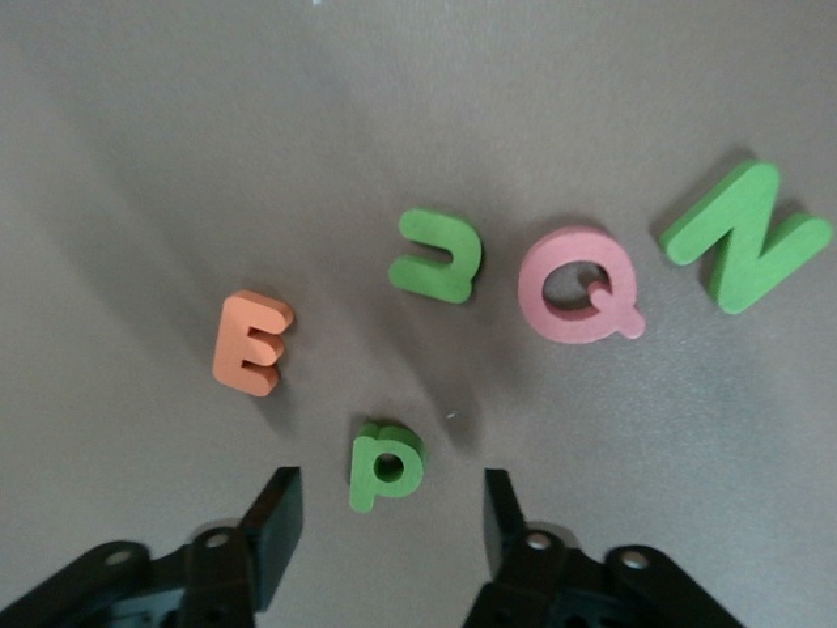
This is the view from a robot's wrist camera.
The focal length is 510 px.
Question: If you start at the small green letter at (387, 454) and move toward the orange letter at (254, 319) in the picture, do you go down or up? Answer in JSON.
Answer: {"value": "up"}

Question: Quick check: is the orange letter at (254, 319) more than 1 cm wide? Answer in JSON.
Answer: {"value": true}

Question: If the camera stays put, does the orange letter at (254, 319) need to go right or left to end up horizontally centred? Answer in JSON.
Answer: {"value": "right"}

Question: In comparison with the orange letter at (254, 319), is the pink letter at (568, 245) positioned left or right in the photo? Answer in JSON.
Answer: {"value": "right"}

Question: Where the pink letter at (568, 245) currently is, that's where the small green letter at (387, 454) should go; what's the move in the camera's left/right, up/down and forward/back directions? Answer in cm. A rough figure will do. Use signs: + is right and down and forward. Answer in JSON.
Answer: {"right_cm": 5, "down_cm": -7, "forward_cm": -4}

Question: is a 1.6 cm opening between the fingers wide enough for the pink letter at (568, 245)? Answer in JSON.
Answer: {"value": false}

